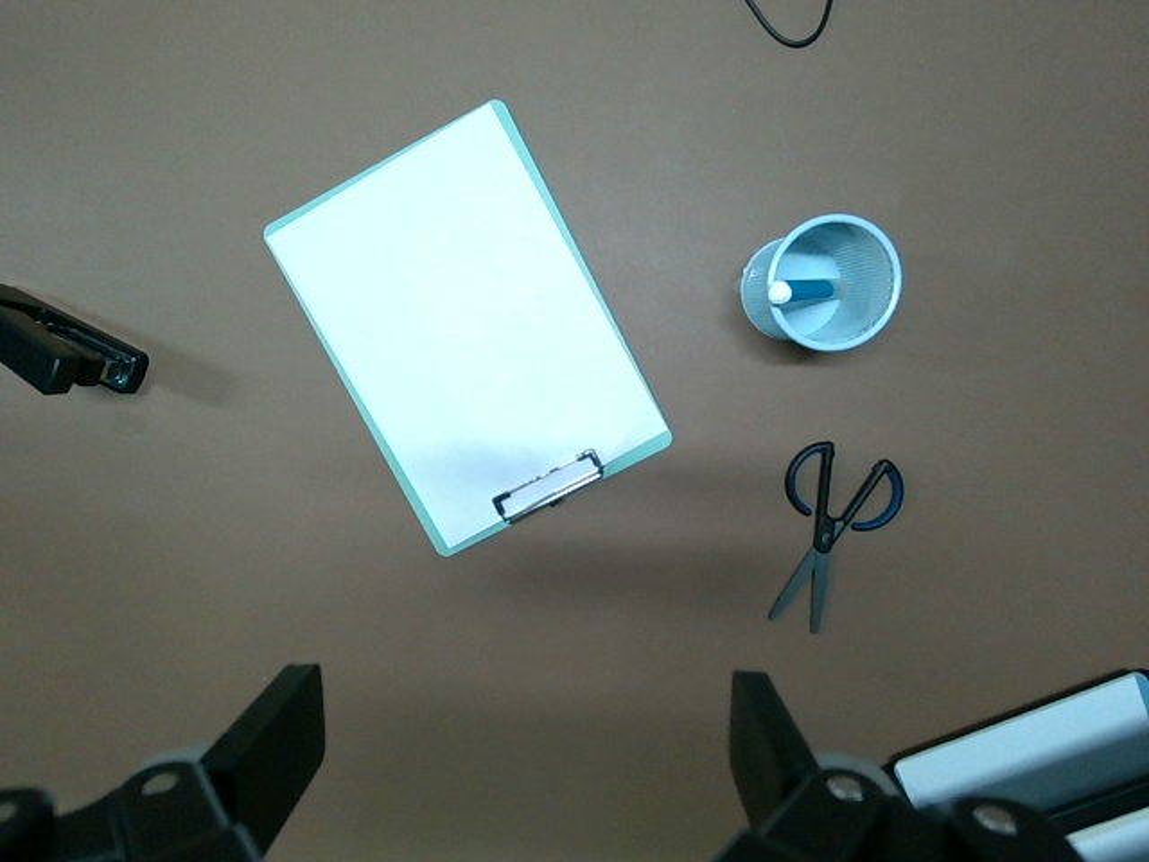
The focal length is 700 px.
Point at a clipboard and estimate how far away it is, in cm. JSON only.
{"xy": [440, 279], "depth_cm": 56.3}
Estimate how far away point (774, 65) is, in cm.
53.6
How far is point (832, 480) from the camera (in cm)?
57.6
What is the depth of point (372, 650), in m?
0.608
